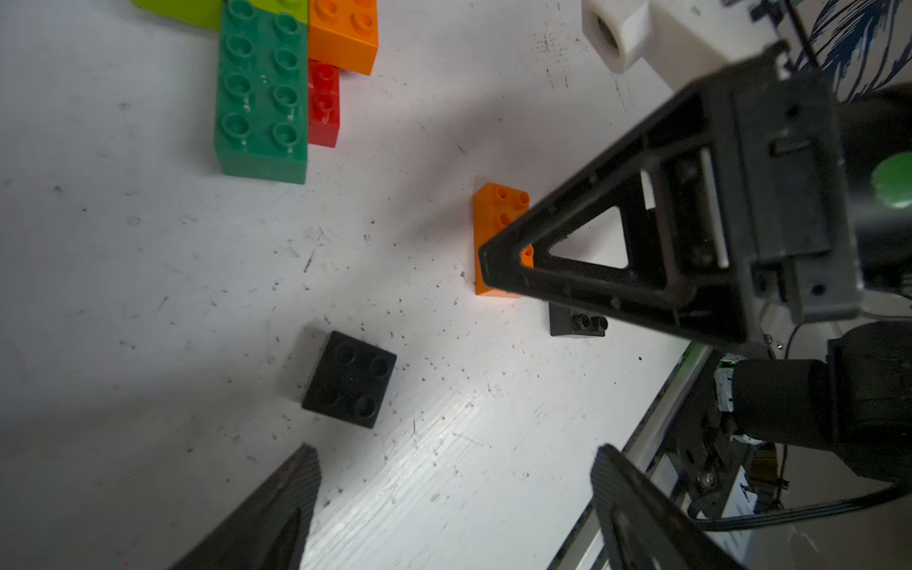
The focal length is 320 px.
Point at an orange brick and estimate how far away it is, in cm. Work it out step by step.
Position in the image: (343, 40)
Endpoints: (309, 35), (378, 37)
Size in the image = √((378 − 309)² + (37 − 35)²) = 69 px
Real size ≈ 3.2 cm
Depth = focal length × real size ÷ size in the image = 320 × 3.2 ÷ 69 = 14.8 cm
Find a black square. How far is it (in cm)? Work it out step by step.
Position in the image: (346, 390)
Endpoints: (316, 368), (384, 393)
Size in the image = √((384 − 316)² + (393 − 368)²) = 72 px
Real size ≈ 3.1 cm
Depth = focal length × real size ÷ size in the image = 320 × 3.1 ÷ 72 = 13.8 cm
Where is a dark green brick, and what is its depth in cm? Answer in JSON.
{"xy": [261, 99], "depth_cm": 12.9}
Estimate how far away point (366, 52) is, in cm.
16.0
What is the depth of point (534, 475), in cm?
19.3
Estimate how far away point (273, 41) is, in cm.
13.6
